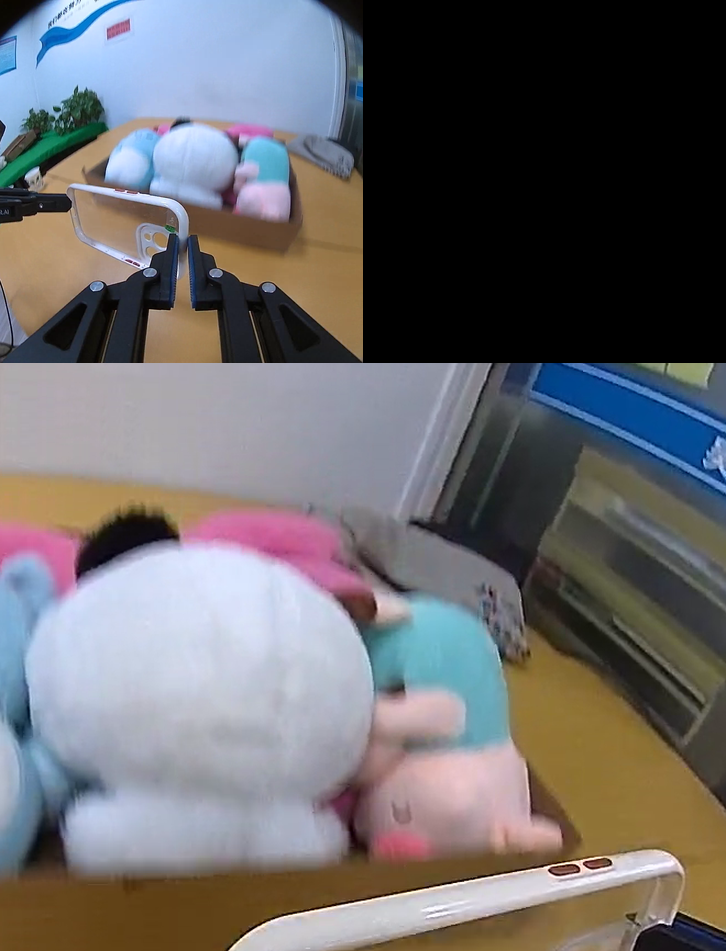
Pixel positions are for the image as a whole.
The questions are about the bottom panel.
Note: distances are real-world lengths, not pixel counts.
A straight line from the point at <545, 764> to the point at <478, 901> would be 504 mm long.
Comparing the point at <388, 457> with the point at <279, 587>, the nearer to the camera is the point at <279, 587>.
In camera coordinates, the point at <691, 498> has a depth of 889 mm.
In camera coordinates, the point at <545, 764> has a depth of 618 mm.
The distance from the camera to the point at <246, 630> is 254 mm.
